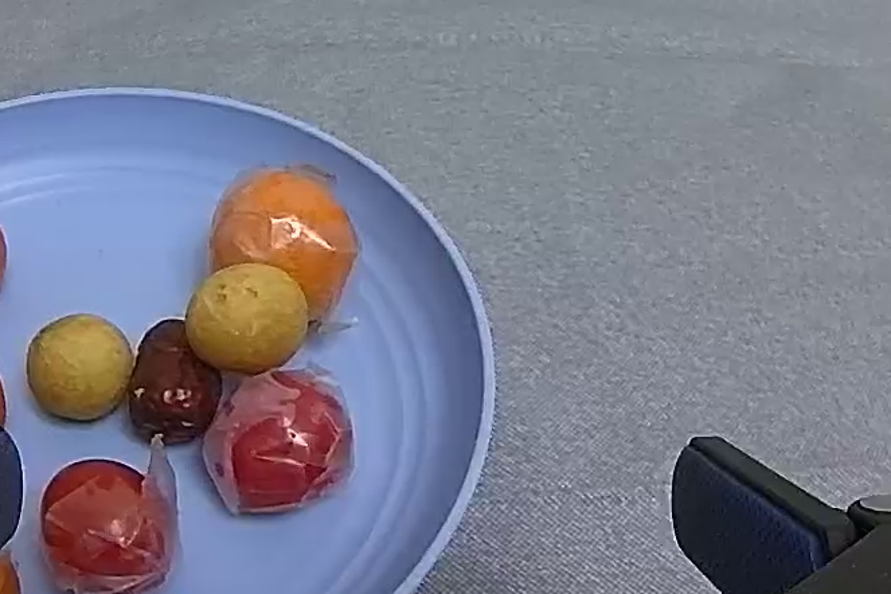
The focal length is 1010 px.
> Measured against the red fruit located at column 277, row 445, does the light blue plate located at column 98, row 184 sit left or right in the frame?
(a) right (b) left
b
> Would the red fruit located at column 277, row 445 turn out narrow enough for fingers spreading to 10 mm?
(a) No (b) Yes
a
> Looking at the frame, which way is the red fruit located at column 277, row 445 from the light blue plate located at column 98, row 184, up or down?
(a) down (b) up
a
